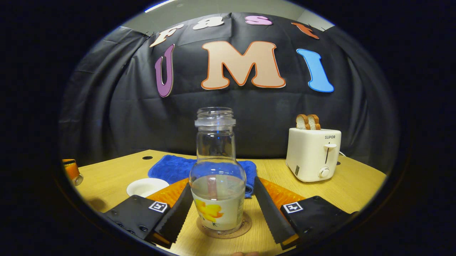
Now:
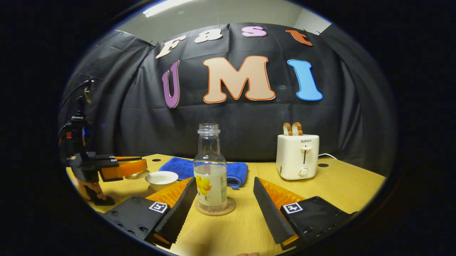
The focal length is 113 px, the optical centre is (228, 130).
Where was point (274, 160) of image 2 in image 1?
[283, 157]
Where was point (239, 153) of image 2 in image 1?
[242, 148]
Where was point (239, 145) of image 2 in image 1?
[243, 140]
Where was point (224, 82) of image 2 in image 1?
[226, 66]
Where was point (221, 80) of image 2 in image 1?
[223, 64]
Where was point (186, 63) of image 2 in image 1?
[182, 48]
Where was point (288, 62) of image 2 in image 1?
[297, 50]
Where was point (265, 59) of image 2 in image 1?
[273, 45]
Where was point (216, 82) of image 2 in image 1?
[217, 66]
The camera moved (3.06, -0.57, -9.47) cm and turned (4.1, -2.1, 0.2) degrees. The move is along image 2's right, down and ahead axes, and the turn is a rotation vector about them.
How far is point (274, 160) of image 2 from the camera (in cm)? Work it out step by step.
Match in image 1: (283, 157)
Lens distortion: too large to triangulate
Estimated depth: about 57.8 cm
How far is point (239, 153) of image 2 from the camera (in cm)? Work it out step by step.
Match in image 1: (242, 148)
Lens distortion: small
Corrected for the turn = (242, 148) rotated by (-4.1, 2.1, -0.2) degrees = (247, 156)
Disparity in x = 247 - 239 = 8 px, too small to triangulate
Estimated depth: about 61.3 cm
